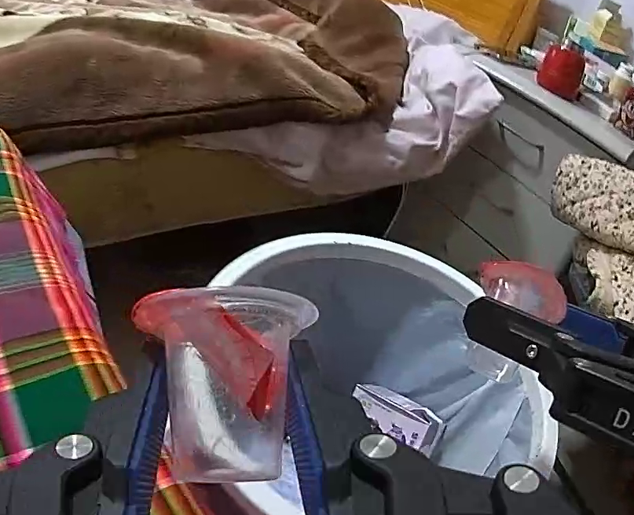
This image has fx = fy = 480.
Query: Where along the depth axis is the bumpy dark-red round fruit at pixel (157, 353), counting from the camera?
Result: No bumpy dark-red round fruit in view, so I can't say.
Query: Determine the distance from the point at (590, 105) to the point at (289, 41).
Result: Between the point at (590, 105) and the point at (289, 41), the distance is 24.6 in.
Query: distance camera the torn red lid at pixel (242, 354)
Result: The distance from the camera to the torn red lid at pixel (242, 354) comes out to 4.3 in.
Query: Tell me: the white trash bin at pixel (305, 249) or the point at (22, 222), which is nearer the camera?
Result: Between the white trash bin at pixel (305, 249) and the point at (22, 222), the lens is nearest to the point at (22, 222).
Query: What's the distance from my viewpoint to the bed at pixel (76, 47)?
Result: The bed at pixel (76, 47) lies at roughly 22.1 in from the camera.
